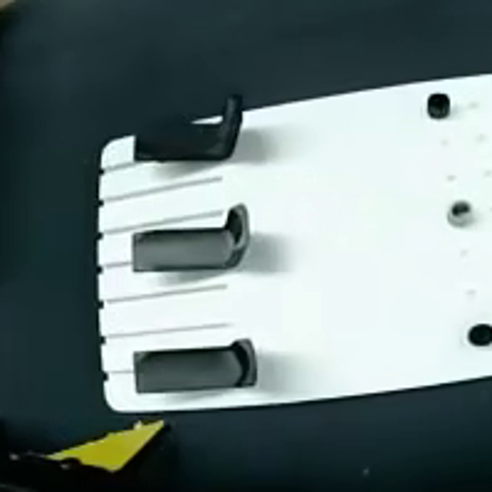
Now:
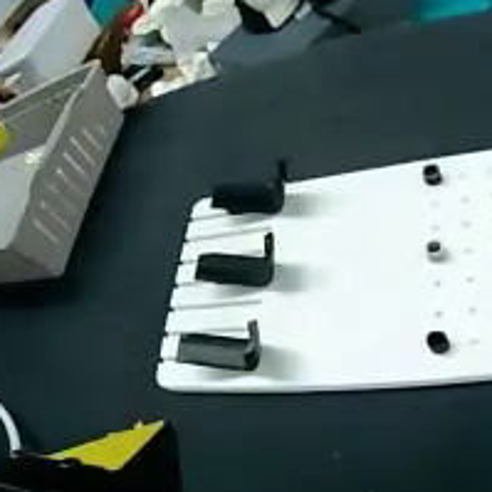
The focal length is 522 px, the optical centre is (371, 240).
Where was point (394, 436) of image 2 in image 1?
[434, 444]
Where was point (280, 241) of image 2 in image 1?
[239, 198]
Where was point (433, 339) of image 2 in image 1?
[477, 333]
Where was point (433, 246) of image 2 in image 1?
[460, 207]
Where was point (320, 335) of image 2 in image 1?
[323, 330]
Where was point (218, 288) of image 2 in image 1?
[166, 275]
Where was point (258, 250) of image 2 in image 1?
[214, 220]
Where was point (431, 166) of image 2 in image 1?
[437, 95]
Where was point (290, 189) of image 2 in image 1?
[242, 127]
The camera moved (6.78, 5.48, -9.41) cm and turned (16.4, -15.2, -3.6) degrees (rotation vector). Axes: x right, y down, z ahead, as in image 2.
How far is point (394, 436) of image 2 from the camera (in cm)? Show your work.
Same point in image 1: (434, 444)
Lens distortion: too large to triangulate
Depth by eye ≈ 28.3 cm
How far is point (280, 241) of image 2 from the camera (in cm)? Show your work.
Same point in image 1: (239, 198)
Lens distortion: small
Corrected for the turn = (239, 198) rotated by (-16.4, 15.2, 3.6) degrees = (378, 345)
Shift in y = 345 - 241 = 104 px
Pixels from centre = 345 - 240 = 105 px
Depth = (focal length · move down - pixels from centre · move ahead) / shift = (522 · 5.48 - 105 · (-9.41)) / 104 = (2860.56 - (-988.05)) / 104 = 3848.61 / 104 = 37.0 cm
